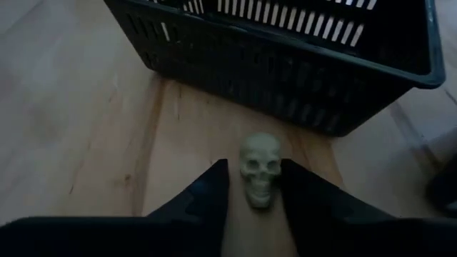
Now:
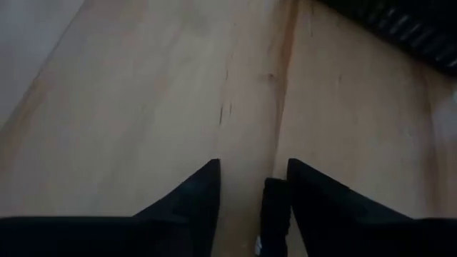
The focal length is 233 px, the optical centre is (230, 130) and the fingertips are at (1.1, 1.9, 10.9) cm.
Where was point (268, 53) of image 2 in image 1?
[128, 148]
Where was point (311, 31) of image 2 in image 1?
[178, 113]
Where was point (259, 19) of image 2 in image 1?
[120, 114]
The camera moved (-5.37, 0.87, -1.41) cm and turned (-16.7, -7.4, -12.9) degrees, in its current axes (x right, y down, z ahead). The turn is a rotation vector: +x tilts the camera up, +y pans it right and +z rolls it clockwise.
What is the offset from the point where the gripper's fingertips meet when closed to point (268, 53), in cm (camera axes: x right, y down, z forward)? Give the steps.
Match in image 1: (128, 148)
Lens distortion: small
Corrected for the turn = (128, 148) rotated by (16.7, 7.4, 12.9) degrees = (166, 61)
Shift in x = 166 − 268 = -102 px
Pixels from centre = 166 − 230 = -64 px
Depth = (focal length × move right − pixels from centre × move ahead) ÷ shift = (233 × (-5.37) − (-64) × (-1.41)) ÷ (-102) = (-1251.21 − 90.24) ÷ (-102) = -1341.45 ÷ (-102) = 13.2 cm
Right of the camera = (x − centre x) × depth ÷ focal length = (268 − 230) × 13.2 ÷ 233 = 2.2 cm
Down from the camera = (y − centre y) × depth ÷ focal length = (53 − 130) × 13.2 ÷ 233 = -4.4 cm
Offset = (right, down, depth) − fingertips = (2.2, -4.4, 13.2) − (1.1, 1.9, 10.9) = (1.1, -6.3, 2.3) cm
Between the fingers? no
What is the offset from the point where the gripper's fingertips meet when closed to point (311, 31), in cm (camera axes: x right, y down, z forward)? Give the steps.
Match in image 1: (178, 113)
Lens distortion: small
Corrected for the turn = (178, 113) rotated by (16.7, 7.4, 12.9) degrees = (219, 34)
Shift in x = 219 − 311 = -92 px
Pixels from centre = 219 − 230 = -11 px
Depth = (focal length × move right − pixels from centre × move ahead) ÷ shift = (233 × (-5.37) − (-11) × (-1.41)) ÷ (-92) = (-1251.21 − 15.51) ÷ (-92) = -1266.72 ÷ (-92) = 13.8 cm
Right of the camera = (x − centre x) × depth ÷ focal length = (311 − 230) × 13.8 ÷ 233 = 4.8 cm
Down from the camera = (y − centre y) × depth ÷ focal length = (31 − 130) × 13.8 ÷ 233 = -5.9 cm
Offset = (right, down, depth) − fingertips = (4.8, -5.9, 13.8) − (1.1, 1.9, 10.9) = (3.7, -7.8, 2.9) cm
Between the fingers? no
